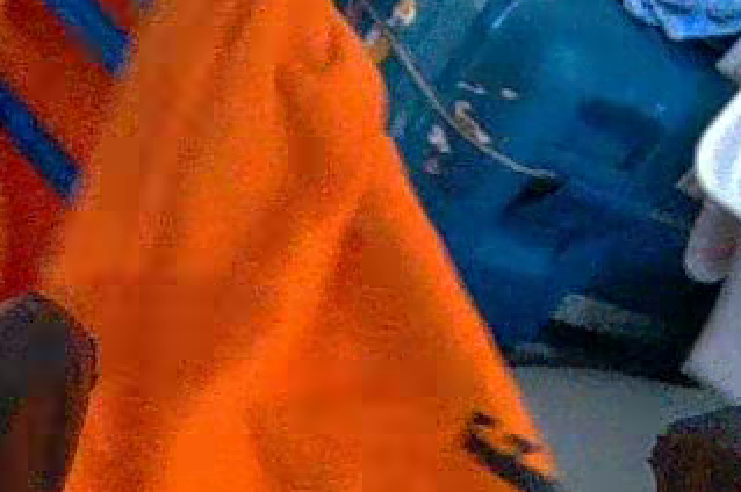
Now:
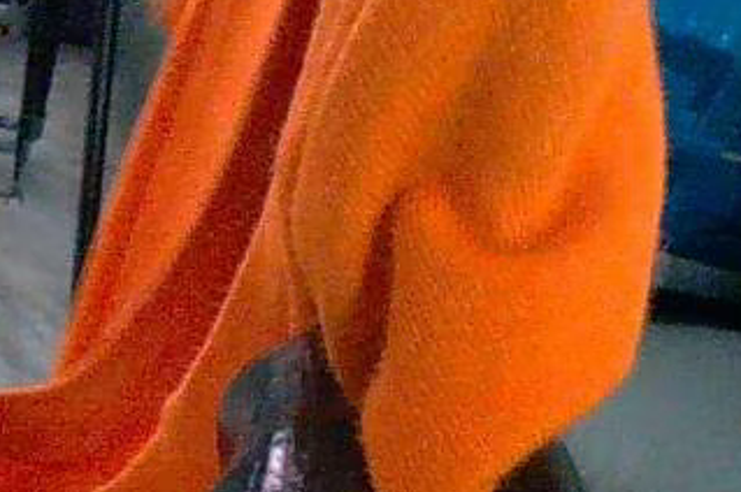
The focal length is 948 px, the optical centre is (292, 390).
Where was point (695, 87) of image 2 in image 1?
[626, 148]
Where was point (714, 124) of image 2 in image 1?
[642, 186]
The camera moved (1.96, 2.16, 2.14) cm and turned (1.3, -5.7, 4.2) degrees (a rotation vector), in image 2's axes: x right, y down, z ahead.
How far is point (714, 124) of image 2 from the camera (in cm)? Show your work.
Same point in image 1: (642, 186)
Lens distortion: small
With the camera's turn undone = (642, 186) rotated by (-1.3, 5.7, -4.2) degrees = (735, 171)
Parallax in y = 171 − 124 = 47 px
Pixels from centre = 171 − 390 = -219 px
Depth = (focal length × move down − pixels from centre × move ahead) ÷ parallax = (948 × 2.16 − (-219) × 2.14) ÷ 47 = (2047.68 − (-468.66)) ÷ 47 = 2516.34 ÷ 47 = 53.5 cm
